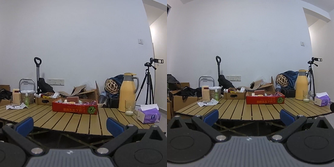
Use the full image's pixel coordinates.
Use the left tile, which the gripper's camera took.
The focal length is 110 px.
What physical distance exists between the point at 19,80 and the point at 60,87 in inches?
28.12

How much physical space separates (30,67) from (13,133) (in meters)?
1.741

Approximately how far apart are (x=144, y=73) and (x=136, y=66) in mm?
159

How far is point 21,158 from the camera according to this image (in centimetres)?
4.1

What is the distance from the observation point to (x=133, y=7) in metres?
1.489

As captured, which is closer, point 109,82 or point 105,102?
point 105,102

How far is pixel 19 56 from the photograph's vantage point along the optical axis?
5.251 ft

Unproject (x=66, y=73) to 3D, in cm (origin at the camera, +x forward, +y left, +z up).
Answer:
(157.0, 24.3, 14.1)

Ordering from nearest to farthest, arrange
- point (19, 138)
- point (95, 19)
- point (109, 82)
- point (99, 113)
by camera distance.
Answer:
point (19, 138) → point (99, 113) → point (109, 82) → point (95, 19)

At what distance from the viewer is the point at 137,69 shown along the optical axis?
150.6cm

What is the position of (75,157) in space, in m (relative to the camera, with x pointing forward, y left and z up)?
(0.049, 0.003, -0.038)

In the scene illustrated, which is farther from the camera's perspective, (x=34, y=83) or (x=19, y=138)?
(x=34, y=83)

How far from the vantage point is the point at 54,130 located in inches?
18.60

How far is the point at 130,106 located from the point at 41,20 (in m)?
1.796

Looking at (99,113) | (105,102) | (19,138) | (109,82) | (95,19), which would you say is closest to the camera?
(19,138)

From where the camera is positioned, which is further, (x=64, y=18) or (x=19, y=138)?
(x=64, y=18)

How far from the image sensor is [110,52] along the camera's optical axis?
1.530 m

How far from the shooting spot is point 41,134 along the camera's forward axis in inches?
23.55

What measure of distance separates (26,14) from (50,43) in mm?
846

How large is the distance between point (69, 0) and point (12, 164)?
2.123m

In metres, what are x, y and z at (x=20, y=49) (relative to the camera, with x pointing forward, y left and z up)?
(1.597, 1.021, 0.598)

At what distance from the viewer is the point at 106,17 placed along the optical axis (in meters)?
1.522

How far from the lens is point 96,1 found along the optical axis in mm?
1522
